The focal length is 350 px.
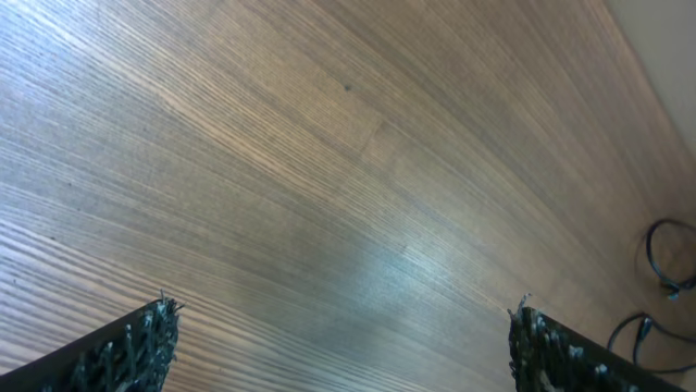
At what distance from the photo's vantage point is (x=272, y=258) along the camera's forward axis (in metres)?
0.32

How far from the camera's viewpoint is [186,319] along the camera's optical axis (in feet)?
0.99

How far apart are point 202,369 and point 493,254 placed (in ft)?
1.13

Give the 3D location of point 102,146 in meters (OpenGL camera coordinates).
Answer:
(-0.176, 0.036, -0.250)

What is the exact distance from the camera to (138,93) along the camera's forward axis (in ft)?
0.83

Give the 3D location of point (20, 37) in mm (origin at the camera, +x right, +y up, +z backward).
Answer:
(-207, 100, -221)

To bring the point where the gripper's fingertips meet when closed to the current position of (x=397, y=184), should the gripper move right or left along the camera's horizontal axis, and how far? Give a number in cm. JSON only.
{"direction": "right", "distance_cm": 5.0}

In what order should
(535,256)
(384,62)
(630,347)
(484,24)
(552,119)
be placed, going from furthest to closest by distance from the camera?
(630,347)
(535,256)
(552,119)
(484,24)
(384,62)

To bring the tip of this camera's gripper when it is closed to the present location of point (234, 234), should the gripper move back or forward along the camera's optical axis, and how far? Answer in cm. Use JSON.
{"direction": "forward", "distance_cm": 20.7}

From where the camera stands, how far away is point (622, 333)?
0.61 metres

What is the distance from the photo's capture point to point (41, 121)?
23.4 centimetres

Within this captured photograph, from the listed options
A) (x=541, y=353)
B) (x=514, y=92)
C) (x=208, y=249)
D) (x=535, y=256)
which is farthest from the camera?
(x=535, y=256)

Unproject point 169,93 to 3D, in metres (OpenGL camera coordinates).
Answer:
(-0.133, 0.077, -0.260)

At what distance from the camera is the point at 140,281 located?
0.28 m

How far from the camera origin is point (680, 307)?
678mm

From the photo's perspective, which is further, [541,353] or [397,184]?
[397,184]

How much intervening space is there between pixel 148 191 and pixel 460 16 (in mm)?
323

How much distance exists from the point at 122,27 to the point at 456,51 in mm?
287

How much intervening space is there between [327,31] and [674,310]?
2.720ft

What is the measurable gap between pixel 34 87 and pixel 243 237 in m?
0.17

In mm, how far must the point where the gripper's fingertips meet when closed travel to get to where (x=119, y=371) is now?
53

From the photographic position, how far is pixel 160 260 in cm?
28.3

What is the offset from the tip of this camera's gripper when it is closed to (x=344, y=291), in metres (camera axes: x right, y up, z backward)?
(-0.004, -0.062, -0.264)

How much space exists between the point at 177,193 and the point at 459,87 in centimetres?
28.4

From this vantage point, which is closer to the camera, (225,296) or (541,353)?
(541,353)

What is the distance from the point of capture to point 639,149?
0.51m

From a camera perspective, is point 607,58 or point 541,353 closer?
point 541,353
